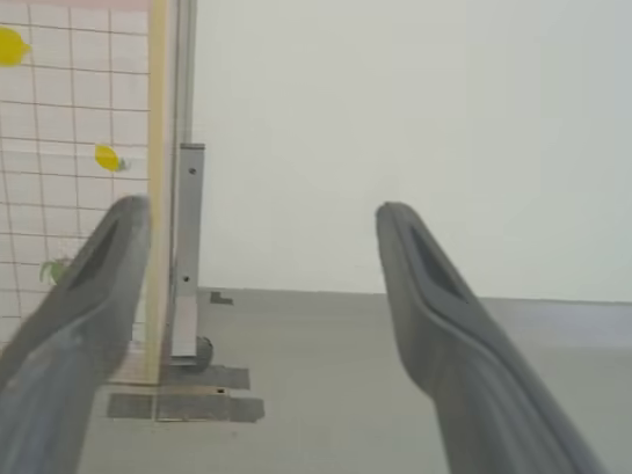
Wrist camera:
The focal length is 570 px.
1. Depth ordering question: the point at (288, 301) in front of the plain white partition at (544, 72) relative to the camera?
No
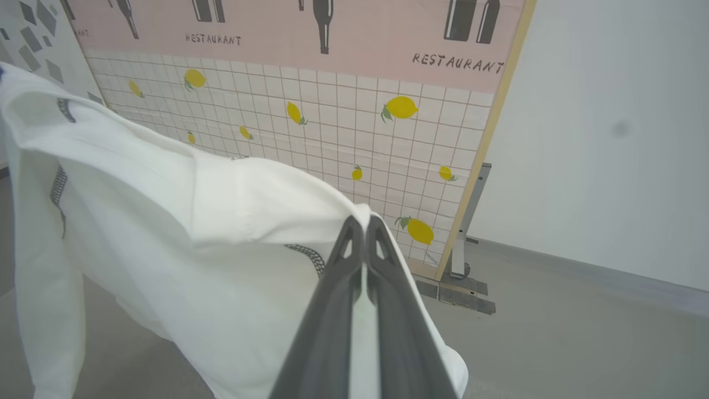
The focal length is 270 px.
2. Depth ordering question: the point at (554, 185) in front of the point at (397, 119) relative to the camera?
No
